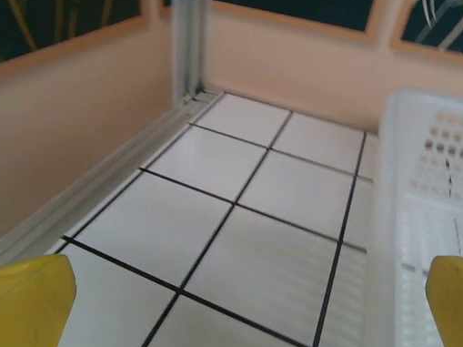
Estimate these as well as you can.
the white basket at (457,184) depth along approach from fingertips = 23.2 cm
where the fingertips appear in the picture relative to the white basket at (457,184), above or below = below
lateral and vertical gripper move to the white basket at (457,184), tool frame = right by 20.8 cm, then down by 12.4 cm
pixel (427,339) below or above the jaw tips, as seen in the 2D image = below
